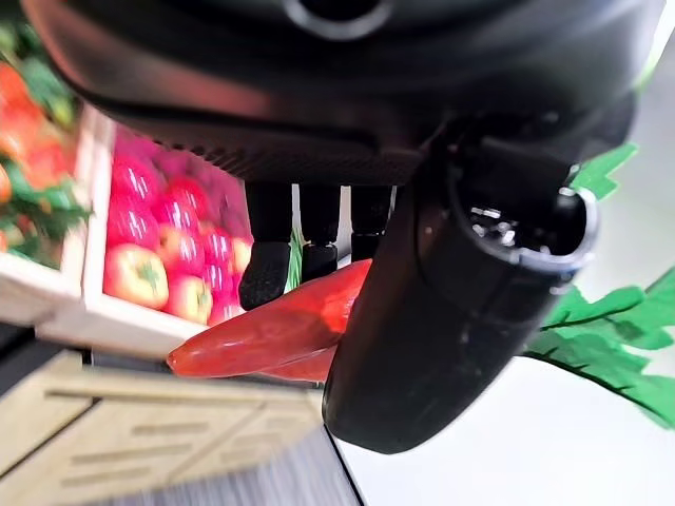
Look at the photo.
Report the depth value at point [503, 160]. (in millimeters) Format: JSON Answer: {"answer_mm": 53}
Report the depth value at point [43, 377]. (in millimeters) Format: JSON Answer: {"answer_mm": 353}
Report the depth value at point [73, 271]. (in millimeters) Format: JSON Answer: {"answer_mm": 295}
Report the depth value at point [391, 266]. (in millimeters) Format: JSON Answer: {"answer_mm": 65}
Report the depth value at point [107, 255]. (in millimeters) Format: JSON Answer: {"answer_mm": 340}
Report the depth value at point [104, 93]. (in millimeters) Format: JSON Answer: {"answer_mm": 50}
